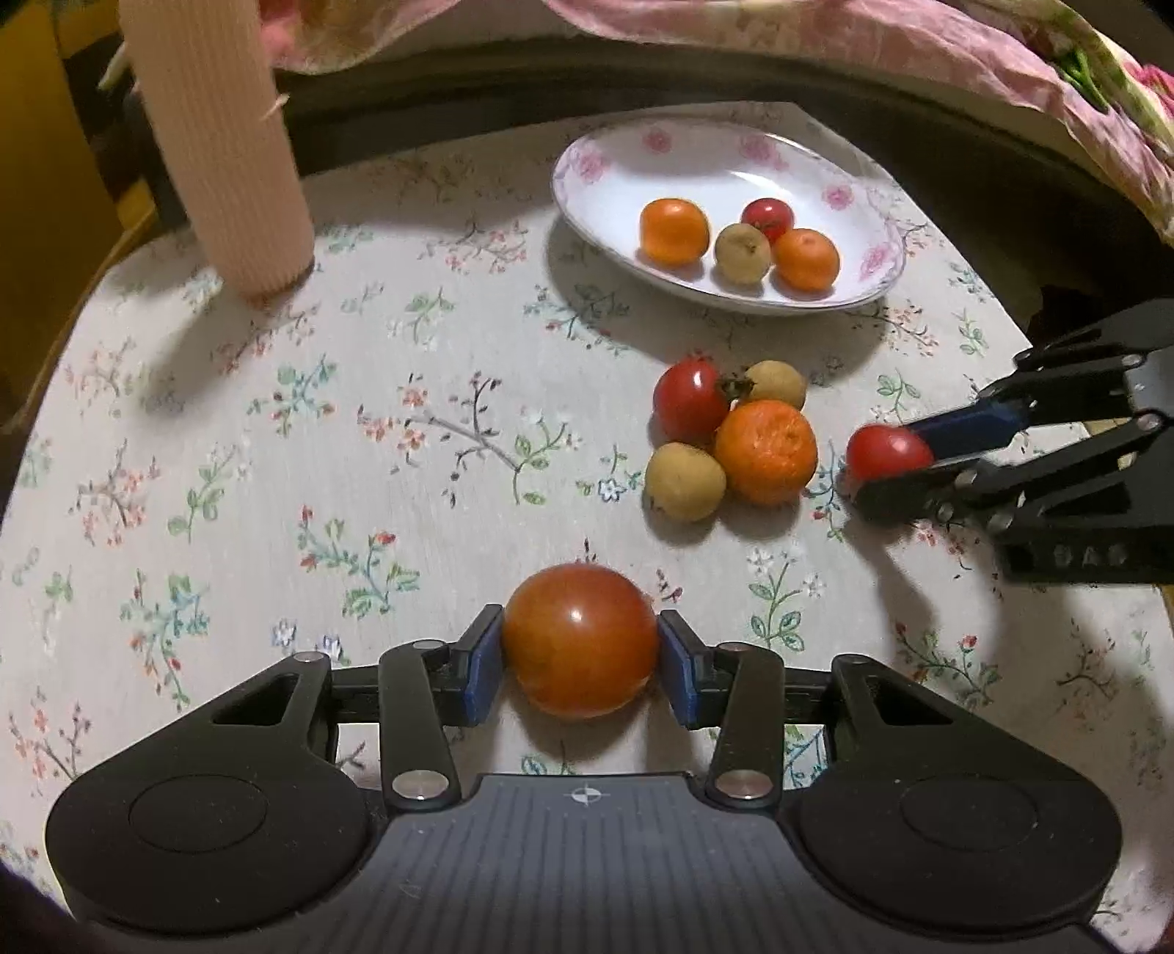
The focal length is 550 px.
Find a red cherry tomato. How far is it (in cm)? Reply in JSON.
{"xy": [690, 405], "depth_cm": 18.2}
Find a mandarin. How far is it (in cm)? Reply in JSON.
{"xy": [768, 452], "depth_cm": 16.8}
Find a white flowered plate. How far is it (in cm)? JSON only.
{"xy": [609, 173], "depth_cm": 26.2}
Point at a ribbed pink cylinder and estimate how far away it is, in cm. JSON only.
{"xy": [246, 203], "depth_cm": 18.5}
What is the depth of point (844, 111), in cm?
28.7
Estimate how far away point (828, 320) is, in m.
0.236
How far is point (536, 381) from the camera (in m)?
0.209
